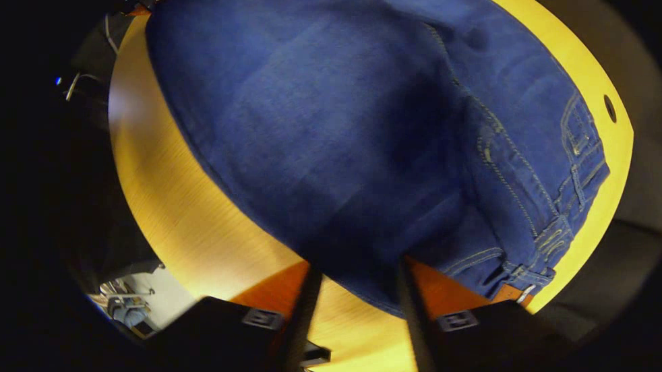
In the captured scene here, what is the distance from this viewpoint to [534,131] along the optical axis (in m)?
0.095

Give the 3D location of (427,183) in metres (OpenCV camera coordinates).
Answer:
(0.054, -0.001, 0.113)

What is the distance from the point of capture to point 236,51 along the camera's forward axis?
10.3 centimetres

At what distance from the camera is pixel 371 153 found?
11.0 cm

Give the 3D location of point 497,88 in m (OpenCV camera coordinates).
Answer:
(0.111, -0.074, 0.099)

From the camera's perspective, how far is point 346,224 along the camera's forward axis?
0.119 m

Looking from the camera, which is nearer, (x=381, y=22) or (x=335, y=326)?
(x=381, y=22)

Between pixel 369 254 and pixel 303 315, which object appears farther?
pixel 369 254

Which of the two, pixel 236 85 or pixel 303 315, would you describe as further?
pixel 236 85

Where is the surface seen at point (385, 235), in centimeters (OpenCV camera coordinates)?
(3.1, 3.3, 12.0)

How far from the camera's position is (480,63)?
0.098 m

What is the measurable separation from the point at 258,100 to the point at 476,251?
0.173 meters

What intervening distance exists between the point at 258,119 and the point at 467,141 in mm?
124

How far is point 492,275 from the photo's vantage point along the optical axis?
11.2 cm

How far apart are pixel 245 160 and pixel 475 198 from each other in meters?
0.142

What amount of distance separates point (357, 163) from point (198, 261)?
0.491ft

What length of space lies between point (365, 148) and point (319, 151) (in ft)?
0.078

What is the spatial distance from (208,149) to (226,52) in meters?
0.074

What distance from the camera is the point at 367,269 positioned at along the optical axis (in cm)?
12.6

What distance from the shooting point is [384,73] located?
100 mm

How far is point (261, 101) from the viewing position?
10.8 cm
